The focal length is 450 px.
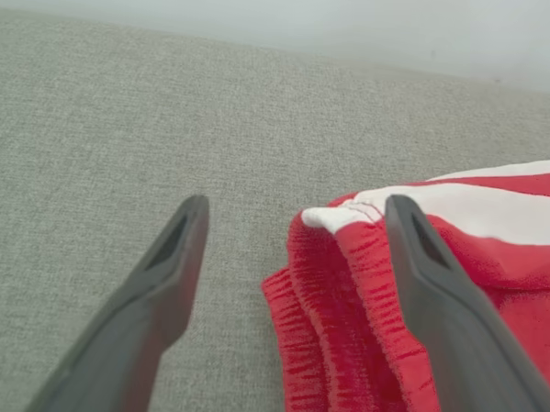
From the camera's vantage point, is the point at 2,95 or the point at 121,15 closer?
the point at 2,95

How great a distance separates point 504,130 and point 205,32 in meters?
0.30

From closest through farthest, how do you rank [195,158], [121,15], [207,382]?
[207,382], [195,158], [121,15]

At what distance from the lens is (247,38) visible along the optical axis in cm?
44.9

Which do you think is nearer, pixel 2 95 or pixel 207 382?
pixel 207 382

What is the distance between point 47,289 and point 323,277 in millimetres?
104

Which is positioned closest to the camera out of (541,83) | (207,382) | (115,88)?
(207,382)

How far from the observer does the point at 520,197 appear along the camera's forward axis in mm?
199

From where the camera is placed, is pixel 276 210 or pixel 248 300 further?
pixel 276 210

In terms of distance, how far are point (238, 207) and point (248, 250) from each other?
0.071 ft

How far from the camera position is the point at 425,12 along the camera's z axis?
0.42 meters

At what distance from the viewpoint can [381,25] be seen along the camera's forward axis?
0.43 m

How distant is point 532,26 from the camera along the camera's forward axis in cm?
42.3

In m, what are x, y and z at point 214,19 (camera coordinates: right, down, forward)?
(-0.061, -0.186, 0.432)

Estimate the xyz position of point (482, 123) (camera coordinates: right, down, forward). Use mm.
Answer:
(132, -52, 276)

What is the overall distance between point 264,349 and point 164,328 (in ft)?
0.31

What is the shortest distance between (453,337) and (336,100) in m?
0.22

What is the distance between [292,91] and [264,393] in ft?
0.57

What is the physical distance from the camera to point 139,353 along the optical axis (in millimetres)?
71

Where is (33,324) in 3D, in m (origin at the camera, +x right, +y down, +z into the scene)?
(-0.085, 0.042, 0.164)

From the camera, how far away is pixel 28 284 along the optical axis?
0.17 m

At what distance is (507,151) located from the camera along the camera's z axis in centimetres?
25.8

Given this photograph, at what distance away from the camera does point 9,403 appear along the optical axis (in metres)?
0.15
